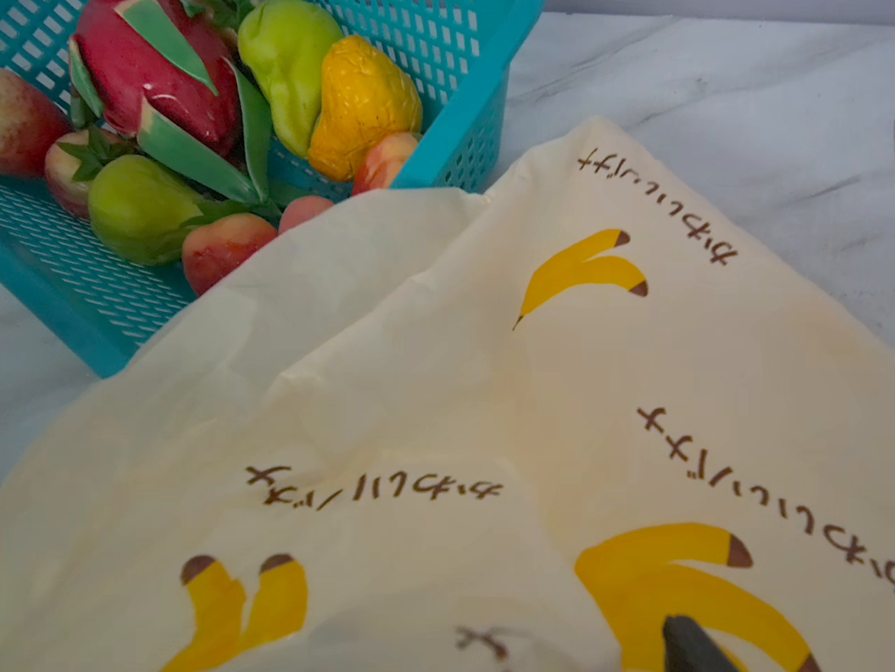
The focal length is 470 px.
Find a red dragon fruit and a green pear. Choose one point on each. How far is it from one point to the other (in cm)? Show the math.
Red dragon fruit: at (132, 67), depth: about 28.1 cm
Green pear: at (141, 201), depth: about 28.7 cm
Gap in the image plane: about 7.4 cm
Depth gap = 28.7 - 28.1 = 0.6 cm
Total distance = sqrt(gap in the image plane^2 + depth gap^2) = sqrt(7.4^2 + 0.6^2) = 7.4 cm
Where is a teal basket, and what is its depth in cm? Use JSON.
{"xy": [452, 24], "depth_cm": 26.5}
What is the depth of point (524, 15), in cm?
21.3
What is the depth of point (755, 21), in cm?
33.2
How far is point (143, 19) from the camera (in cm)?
27.6
